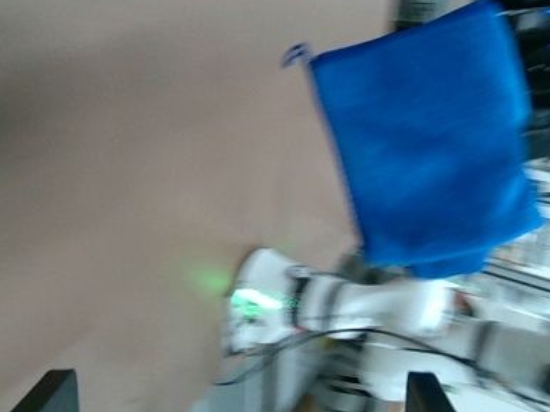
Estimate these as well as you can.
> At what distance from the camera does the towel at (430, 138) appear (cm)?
27 centimetres or so.
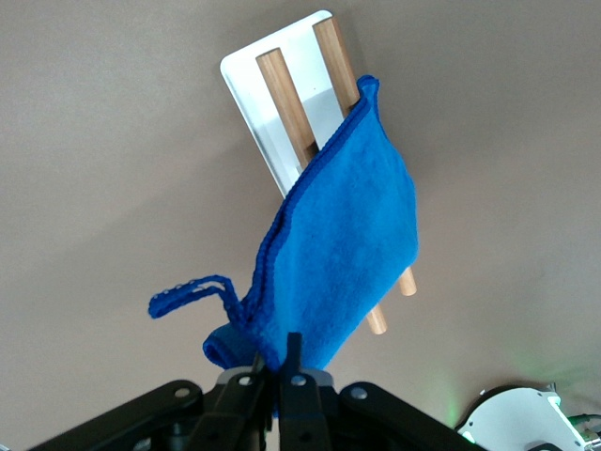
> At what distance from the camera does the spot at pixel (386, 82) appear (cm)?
34 centimetres or so.
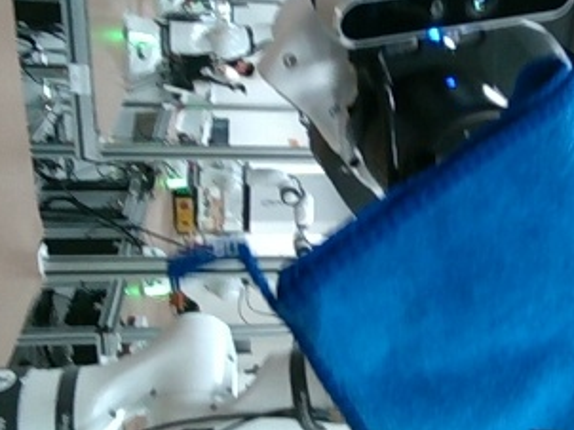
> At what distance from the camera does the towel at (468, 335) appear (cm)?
22 centimetres or so.
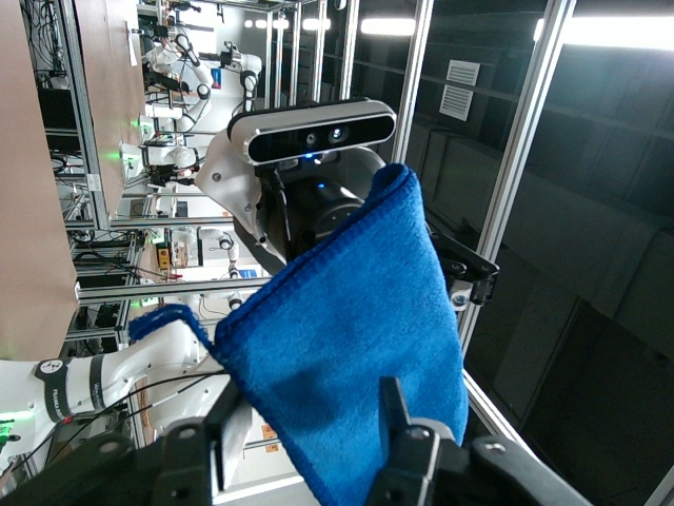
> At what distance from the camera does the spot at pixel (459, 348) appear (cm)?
19 centimetres or so.
